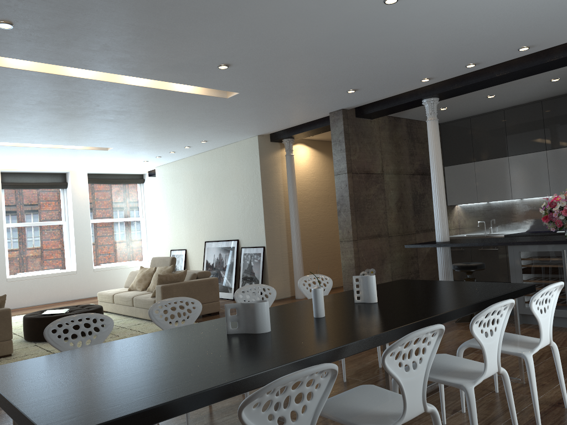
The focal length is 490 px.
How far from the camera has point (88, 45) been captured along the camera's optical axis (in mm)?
4254

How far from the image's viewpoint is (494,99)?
7.52 metres

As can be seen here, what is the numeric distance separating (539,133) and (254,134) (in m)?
4.69

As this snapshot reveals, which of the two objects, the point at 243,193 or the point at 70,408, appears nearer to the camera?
the point at 70,408

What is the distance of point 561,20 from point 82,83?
15.7 feet

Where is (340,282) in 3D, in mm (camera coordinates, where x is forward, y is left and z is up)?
(10011, -1168, -1428)

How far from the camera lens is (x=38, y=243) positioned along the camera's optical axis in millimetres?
11259

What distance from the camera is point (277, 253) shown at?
8953 millimetres

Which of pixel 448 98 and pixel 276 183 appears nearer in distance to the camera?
pixel 448 98

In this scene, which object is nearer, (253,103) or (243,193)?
(253,103)

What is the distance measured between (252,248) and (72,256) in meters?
5.07

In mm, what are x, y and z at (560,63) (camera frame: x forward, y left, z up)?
(5514, -3106, 1676)

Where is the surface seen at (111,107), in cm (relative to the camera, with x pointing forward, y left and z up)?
(626, 220, 134)

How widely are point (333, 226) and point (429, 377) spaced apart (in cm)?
741

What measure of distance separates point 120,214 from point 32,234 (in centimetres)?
213

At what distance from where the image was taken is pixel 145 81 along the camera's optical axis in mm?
5542

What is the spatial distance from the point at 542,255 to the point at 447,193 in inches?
150

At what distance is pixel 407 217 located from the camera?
8196mm

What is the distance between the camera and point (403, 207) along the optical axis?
8156 millimetres

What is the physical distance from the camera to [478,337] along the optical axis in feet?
8.02

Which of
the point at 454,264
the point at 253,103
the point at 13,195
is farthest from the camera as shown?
the point at 13,195

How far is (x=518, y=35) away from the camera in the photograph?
4.83m

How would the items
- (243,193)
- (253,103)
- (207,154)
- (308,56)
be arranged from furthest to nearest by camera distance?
(207,154), (243,193), (253,103), (308,56)
